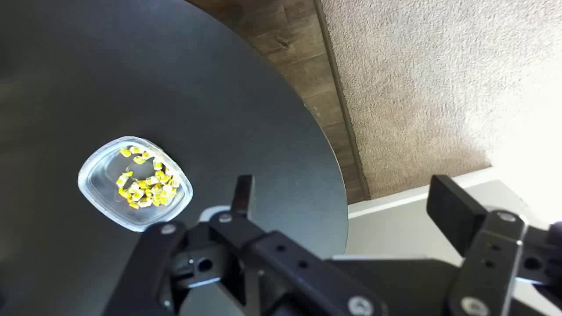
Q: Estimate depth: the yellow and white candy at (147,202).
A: It's roughly 64 centimetres from the lens.
